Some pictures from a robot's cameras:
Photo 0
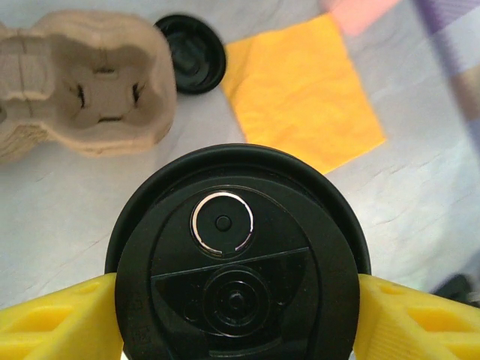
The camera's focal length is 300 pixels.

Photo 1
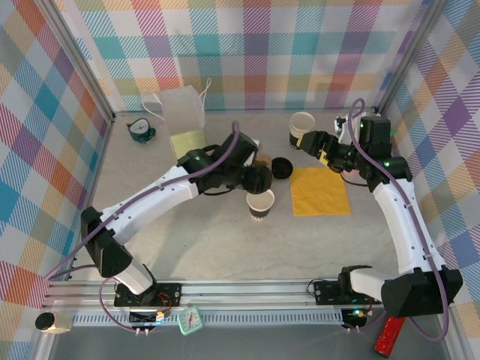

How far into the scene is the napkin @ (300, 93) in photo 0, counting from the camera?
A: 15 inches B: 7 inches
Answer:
A: 15 inches
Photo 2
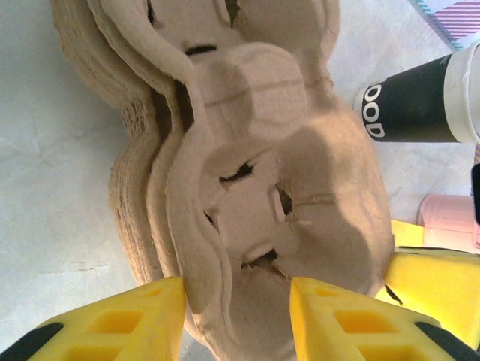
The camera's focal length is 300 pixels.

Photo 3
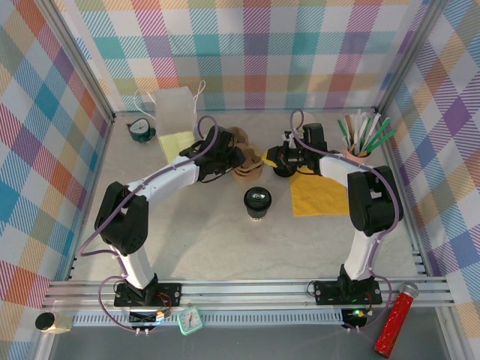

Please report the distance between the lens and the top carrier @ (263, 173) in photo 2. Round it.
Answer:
5 inches.
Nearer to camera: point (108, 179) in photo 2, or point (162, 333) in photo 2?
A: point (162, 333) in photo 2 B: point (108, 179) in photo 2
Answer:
A: point (162, 333) in photo 2
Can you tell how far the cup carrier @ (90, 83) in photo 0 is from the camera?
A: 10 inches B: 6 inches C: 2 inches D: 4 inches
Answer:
A: 10 inches
